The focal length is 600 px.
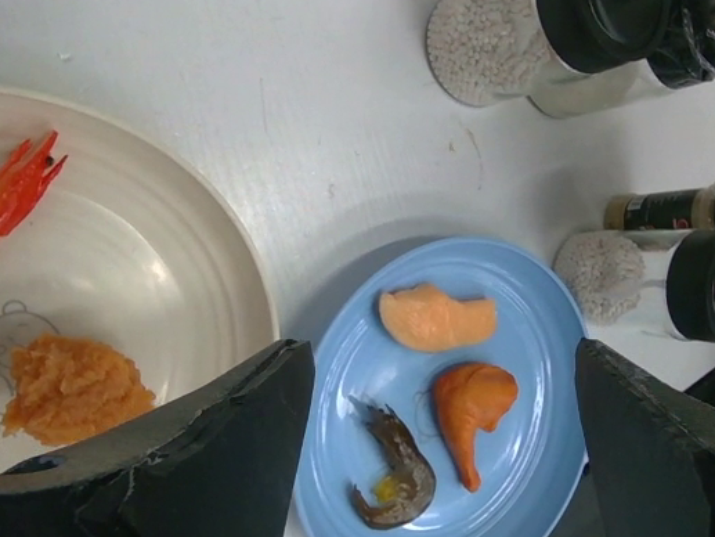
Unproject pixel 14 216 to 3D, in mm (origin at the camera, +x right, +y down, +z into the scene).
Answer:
(-122, -19, 236)

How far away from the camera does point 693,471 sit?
7.1cm

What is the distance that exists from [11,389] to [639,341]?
38.0 centimetres

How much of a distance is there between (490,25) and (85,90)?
0.18 metres

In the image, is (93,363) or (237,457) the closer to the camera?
(237,457)

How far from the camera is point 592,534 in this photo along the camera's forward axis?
406 mm

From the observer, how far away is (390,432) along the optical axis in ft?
1.00

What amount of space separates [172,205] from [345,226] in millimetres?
85

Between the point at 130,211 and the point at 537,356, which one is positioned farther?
the point at 537,356

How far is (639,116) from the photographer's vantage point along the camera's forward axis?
16.10 inches

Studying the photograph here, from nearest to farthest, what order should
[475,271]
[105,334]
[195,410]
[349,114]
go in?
[195,410]
[105,334]
[349,114]
[475,271]

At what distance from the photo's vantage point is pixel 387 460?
0.32 metres

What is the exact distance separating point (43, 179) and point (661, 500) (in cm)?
23.2

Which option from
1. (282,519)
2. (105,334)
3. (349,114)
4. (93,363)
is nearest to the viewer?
(282,519)

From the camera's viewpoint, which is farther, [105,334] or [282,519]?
[105,334]

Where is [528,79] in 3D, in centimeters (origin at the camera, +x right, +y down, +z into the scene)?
(8.2, -9.0, 28.0)

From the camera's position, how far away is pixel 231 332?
27.5 centimetres

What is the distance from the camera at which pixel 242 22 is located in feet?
0.93

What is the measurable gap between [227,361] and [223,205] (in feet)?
0.23

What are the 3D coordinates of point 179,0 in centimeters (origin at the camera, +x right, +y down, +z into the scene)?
(-7.5, -11.4, 27.1)

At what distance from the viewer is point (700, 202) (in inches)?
13.16

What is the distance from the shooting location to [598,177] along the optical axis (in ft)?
1.28

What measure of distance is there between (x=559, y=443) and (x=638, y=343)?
0.11 m
